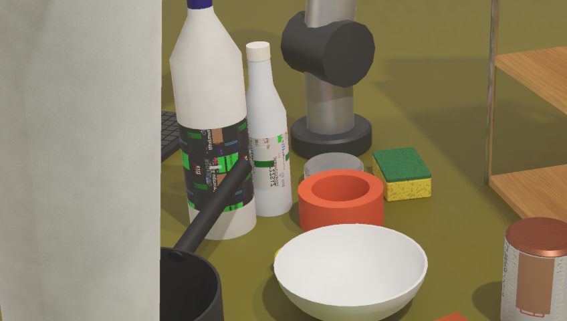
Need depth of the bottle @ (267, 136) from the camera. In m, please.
approx. 1.052 metres
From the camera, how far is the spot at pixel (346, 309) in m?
approx. 0.816 metres
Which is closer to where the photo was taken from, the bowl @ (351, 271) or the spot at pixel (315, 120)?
the bowl @ (351, 271)
